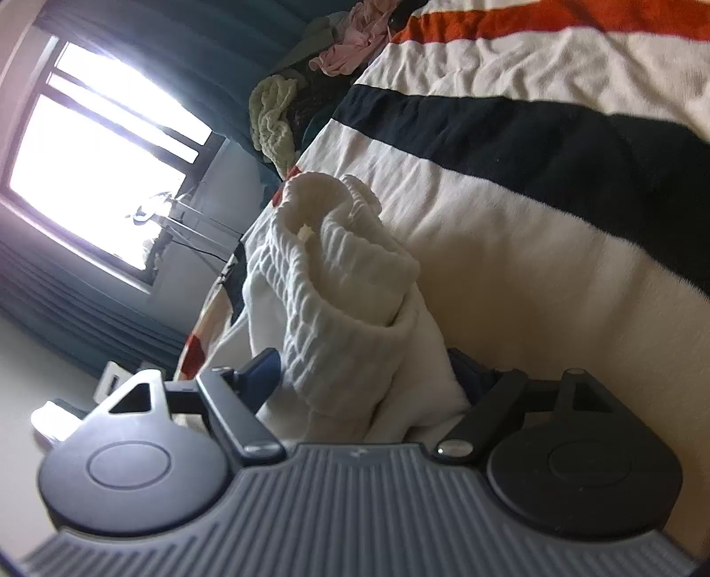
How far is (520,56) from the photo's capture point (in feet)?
0.845

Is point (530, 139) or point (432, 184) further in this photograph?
point (432, 184)

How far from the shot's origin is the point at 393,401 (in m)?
0.115

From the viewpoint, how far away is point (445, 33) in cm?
41.7

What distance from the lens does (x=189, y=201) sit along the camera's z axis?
168.3 cm

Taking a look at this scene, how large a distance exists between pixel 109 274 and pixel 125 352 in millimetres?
542

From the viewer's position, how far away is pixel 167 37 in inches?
45.86

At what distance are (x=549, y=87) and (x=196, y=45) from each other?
1.811 metres

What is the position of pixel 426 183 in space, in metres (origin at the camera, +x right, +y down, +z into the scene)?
(0.055, -0.085, 0.287)

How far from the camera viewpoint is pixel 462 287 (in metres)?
0.199

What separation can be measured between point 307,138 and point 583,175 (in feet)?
4.119

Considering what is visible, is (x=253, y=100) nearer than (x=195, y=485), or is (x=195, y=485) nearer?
(x=195, y=485)

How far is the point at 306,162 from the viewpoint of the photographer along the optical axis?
2.011 feet

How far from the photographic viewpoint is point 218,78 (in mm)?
1368

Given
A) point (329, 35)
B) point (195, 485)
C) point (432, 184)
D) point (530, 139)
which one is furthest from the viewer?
point (329, 35)

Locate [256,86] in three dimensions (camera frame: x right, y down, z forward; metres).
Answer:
(-0.536, -0.947, 1.374)

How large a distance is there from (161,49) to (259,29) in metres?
0.547

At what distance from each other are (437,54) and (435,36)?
0.224 ft

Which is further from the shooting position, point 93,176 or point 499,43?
point 93,176

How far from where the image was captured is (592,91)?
173mm

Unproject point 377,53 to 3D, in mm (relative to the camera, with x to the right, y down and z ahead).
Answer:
(48, -865, 1058)

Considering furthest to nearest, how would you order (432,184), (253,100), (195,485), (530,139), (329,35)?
(253,100), (329,35), (432,184), (530,139), (195,485)

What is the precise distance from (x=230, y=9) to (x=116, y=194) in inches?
52.41
